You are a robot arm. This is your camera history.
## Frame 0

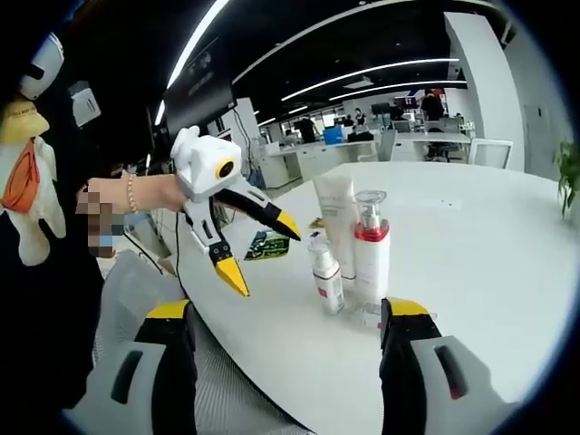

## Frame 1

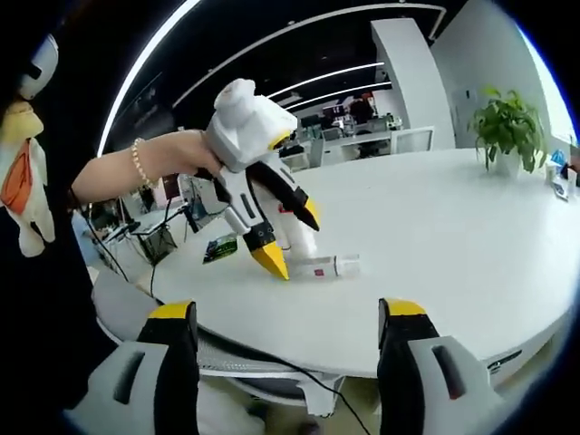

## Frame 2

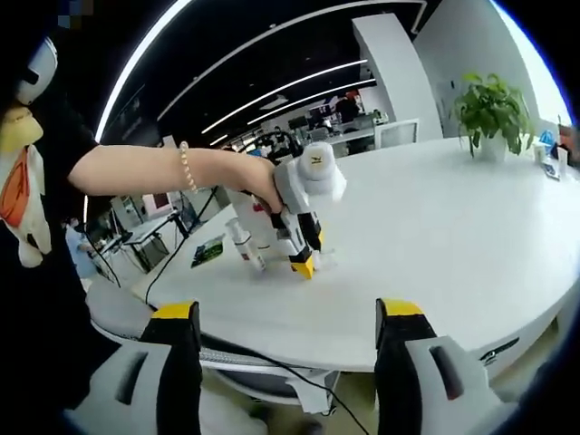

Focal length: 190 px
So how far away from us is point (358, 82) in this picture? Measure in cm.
Estimated at 473.9 cm.
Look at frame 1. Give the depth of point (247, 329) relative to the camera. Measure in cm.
It's roughly 26.0 cm from the lens.
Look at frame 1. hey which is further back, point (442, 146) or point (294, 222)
That would be point (442, 146).
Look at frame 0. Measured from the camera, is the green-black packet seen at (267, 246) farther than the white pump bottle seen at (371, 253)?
yes
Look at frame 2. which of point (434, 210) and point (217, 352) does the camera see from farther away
Point (434, 210) is the farther one.
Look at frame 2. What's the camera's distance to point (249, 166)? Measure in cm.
It's 21.6 cm away.
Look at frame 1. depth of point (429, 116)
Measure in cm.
Roughly 187.0 cm.
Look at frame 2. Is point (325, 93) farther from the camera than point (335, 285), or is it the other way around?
That would be point (325, 93).
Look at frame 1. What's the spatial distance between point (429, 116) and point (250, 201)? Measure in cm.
Approximately 300.6 cm.
